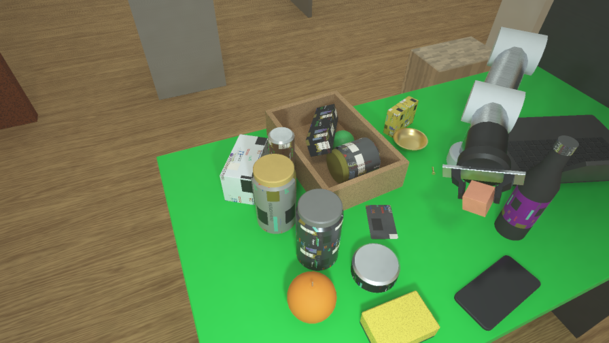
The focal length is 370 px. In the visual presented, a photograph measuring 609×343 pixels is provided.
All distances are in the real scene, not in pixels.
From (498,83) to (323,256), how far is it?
0.422 m

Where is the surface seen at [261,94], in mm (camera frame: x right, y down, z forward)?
(-284, -502, 2455)

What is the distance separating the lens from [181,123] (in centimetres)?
223.3

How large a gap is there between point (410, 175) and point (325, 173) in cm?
19.4

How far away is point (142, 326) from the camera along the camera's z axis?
138.5cm

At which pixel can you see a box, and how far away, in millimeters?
(242,169), 758 millimeters

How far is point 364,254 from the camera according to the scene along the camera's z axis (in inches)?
26.36

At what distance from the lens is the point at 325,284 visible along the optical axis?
59.0 cm

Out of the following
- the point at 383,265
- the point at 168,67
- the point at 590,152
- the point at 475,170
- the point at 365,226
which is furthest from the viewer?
the point at 168,67

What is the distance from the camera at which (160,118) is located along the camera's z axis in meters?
2.263

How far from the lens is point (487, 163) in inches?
21.42

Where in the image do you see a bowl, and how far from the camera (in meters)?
(410,139), 0.944 meters

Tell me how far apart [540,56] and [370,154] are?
1.149ft

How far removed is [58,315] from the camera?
1.410 m

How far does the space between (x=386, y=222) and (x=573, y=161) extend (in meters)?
0.499

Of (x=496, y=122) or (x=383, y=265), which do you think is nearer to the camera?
(x=496, y=122)

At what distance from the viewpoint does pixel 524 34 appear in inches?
26.75

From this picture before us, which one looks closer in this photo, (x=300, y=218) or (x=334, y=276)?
(x=300, y=218)

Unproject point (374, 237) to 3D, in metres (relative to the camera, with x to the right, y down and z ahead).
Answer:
(0.139, 0.131, 0.737)

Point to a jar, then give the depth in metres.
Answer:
[274, 192], 0.648 metres
